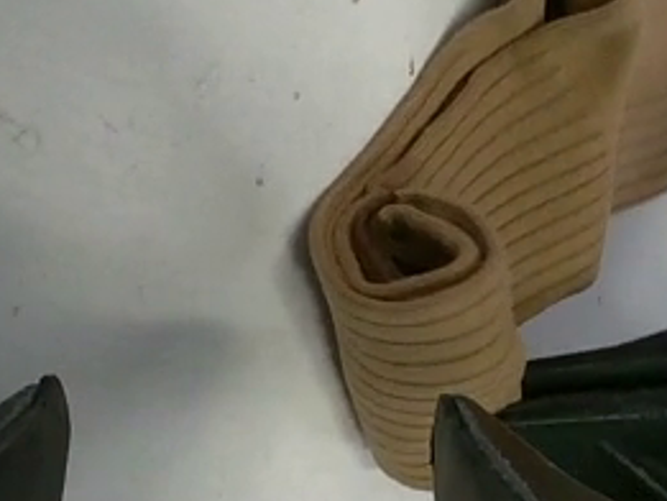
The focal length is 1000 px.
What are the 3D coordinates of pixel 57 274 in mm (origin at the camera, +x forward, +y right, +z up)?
(156, -44, -4)

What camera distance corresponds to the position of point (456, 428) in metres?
0.131

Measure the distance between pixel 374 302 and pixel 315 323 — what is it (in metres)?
0.027

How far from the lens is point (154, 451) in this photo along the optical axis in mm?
187

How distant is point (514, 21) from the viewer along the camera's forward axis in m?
0.219

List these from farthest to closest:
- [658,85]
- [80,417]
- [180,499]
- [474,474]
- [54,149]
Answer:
[658,85] > [180,499] > [80,417] > [54,149] > [474,474]

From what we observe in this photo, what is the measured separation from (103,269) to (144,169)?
1.8cm

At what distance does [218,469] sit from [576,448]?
81 mm

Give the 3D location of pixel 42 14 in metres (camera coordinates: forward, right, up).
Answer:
(0.140, -0.041, 0.033)

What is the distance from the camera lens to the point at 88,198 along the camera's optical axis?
0.156m

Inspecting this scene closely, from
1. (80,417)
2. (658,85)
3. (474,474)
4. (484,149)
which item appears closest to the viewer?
(474,474)

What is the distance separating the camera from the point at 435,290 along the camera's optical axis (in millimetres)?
189

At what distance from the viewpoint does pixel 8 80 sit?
5.48 inches

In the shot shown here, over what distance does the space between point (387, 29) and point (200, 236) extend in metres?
0.059

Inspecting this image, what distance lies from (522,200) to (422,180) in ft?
0.109

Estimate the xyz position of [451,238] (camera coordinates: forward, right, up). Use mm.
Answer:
(195, 23, 2)

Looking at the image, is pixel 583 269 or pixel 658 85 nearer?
pixel 583 269

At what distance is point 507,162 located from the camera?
0.230 meters

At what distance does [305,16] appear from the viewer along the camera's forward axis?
183mm

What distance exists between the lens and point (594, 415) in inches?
8.69

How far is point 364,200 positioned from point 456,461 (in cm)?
8.2

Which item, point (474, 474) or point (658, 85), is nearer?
point (474, 474)

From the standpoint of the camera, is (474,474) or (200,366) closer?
(474,474)
